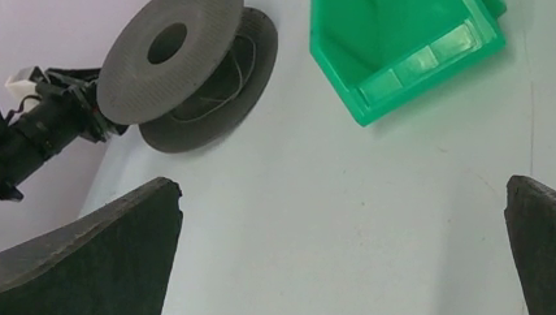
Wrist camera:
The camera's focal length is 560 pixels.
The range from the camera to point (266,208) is 49 cm.
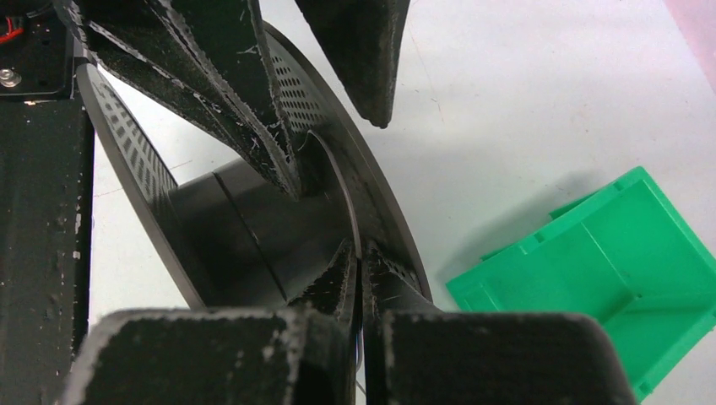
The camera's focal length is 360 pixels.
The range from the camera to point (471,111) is 37 cm.
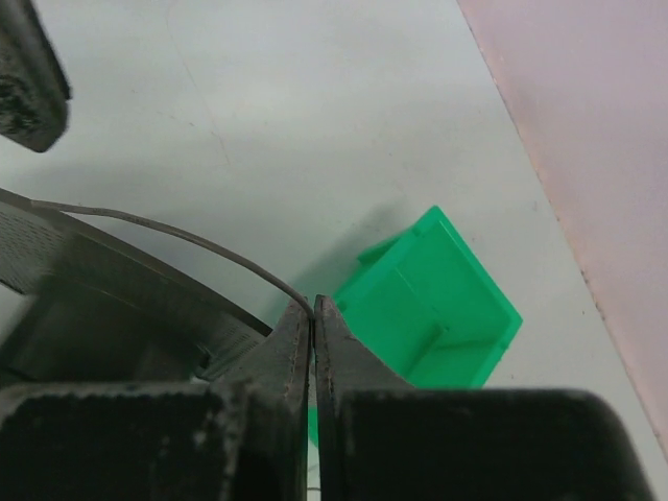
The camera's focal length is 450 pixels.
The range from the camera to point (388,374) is 8 cm.
